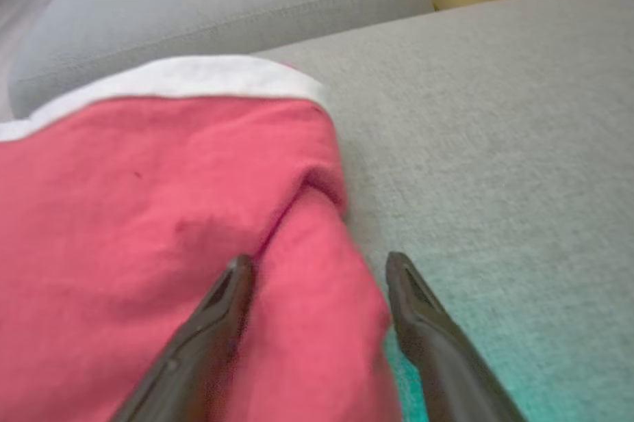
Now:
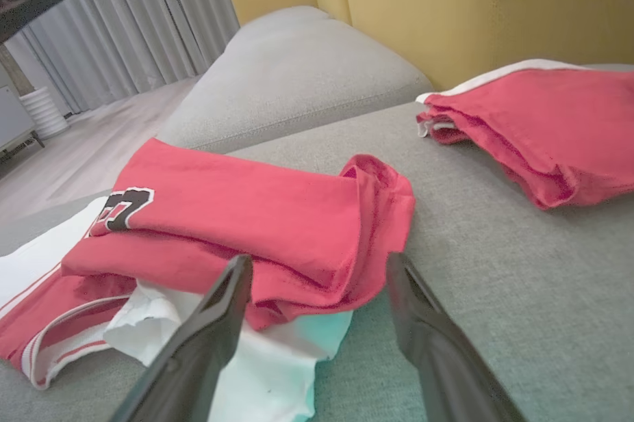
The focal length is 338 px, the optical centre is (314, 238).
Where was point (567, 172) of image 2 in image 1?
out of view
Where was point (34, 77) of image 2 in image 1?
out of view
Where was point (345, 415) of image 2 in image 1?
out of view
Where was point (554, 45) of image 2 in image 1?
out of view
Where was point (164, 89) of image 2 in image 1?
out of view
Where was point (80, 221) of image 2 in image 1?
out of view
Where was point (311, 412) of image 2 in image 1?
out of view
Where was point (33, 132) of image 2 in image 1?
out of view
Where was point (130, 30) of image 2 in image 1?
out of view
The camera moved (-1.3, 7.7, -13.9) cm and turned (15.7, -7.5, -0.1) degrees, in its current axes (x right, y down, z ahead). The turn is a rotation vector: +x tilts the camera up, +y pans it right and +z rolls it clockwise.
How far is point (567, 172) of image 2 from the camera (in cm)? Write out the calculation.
In image 1: out of view, so can't triangulate
Depth by eye ≈ 16.5 cm
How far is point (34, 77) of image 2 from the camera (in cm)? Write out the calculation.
In image 1: out of view, so can't triangulate
Depth by eye ≈ 298.7 cm
